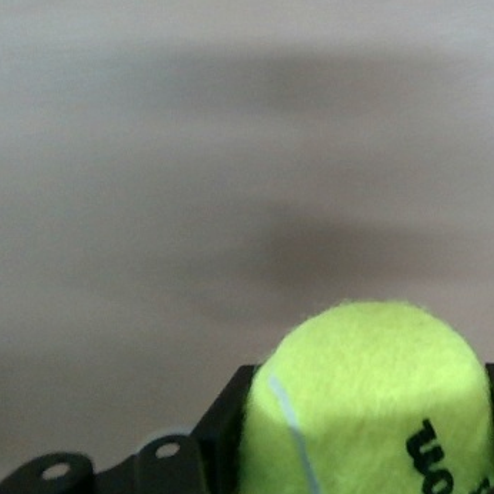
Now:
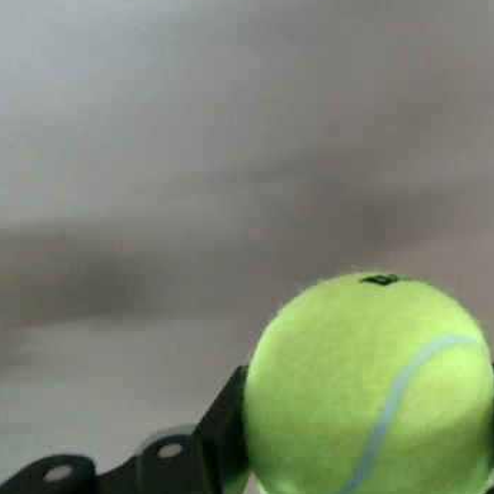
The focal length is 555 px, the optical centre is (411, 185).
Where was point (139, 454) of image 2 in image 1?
on the gripper
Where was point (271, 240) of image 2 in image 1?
hidden
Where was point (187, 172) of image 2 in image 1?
[117, 405]
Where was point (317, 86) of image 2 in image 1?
hidden
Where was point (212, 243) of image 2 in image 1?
hidden
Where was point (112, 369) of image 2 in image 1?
out of view
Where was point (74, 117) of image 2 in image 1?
[21, 331]
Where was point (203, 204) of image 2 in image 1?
[121, 438]
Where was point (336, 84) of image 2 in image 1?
hidden
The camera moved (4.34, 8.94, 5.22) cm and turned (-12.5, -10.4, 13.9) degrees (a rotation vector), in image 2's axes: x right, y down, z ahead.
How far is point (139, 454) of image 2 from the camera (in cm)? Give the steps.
Same point in image 1: it moves with the camera, so can't triangulate
Depth by eye ≈ 11.0 cm
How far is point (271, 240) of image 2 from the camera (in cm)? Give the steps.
Same point in image 1: hidden, so can't triangulate
Depth by eye ≈ 31.9 cm
